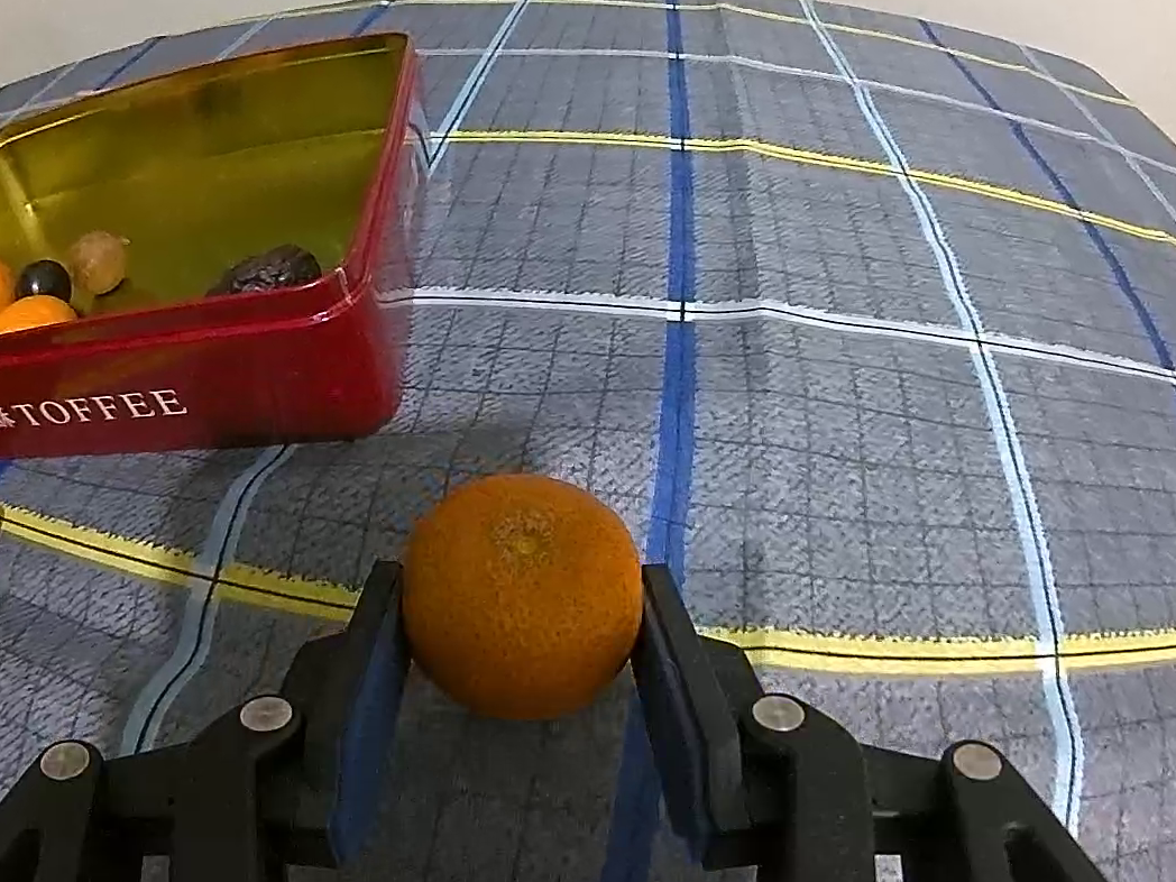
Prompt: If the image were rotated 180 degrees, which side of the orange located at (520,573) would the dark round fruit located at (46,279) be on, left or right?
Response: Right

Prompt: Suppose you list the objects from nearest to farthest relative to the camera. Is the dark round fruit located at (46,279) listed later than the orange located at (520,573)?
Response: Yes

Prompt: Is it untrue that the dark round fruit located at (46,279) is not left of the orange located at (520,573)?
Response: Yes

